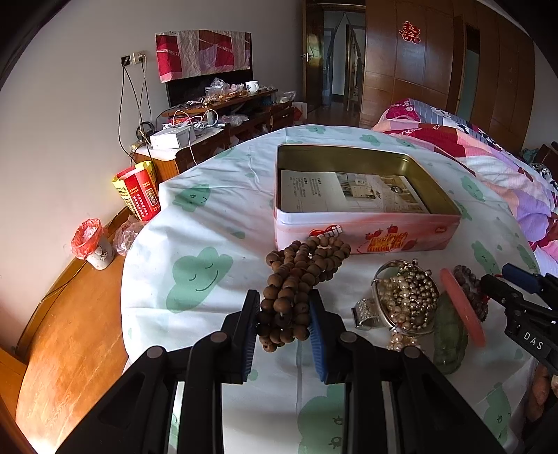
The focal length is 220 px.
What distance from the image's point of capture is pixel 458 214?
16.8cm

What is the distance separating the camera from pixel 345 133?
1.341 ft

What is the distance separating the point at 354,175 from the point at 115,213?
1.412 metres

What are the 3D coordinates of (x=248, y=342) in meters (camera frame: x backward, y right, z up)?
(-0.077, -0.013, -0.040)

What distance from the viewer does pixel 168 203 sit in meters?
0.217

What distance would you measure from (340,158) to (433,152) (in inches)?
11.60

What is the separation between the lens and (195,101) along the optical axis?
111.1 centimetres

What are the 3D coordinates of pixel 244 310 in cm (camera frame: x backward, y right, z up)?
(-9.2, -1.6, -3.1)

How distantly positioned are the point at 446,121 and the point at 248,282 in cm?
140.3

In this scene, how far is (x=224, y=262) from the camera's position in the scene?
0.555ft

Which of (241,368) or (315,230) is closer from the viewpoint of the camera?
(241,368)

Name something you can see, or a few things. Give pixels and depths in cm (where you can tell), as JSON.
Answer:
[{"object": "open pink tin", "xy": [366, 230], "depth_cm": 17.0}, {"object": "bin", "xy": [92, 244]}, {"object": "cluttered wooden cabinet", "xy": [223, 115], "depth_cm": 121.8}, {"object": "printed leaflet", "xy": [349, 191], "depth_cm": 25.9}, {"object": "red carton", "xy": [138, 191], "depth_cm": 97.7}]

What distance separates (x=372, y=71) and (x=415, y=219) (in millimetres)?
3083

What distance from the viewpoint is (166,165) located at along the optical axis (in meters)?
0.972

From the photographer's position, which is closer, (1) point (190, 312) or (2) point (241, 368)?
(2) point (241, 368)

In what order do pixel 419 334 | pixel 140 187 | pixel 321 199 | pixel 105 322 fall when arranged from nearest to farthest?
pixel 419 334, pixel 321 199, pixel 105 322, pixel 140 187

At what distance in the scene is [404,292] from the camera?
0.133 meters

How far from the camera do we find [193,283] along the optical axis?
6.08 inches
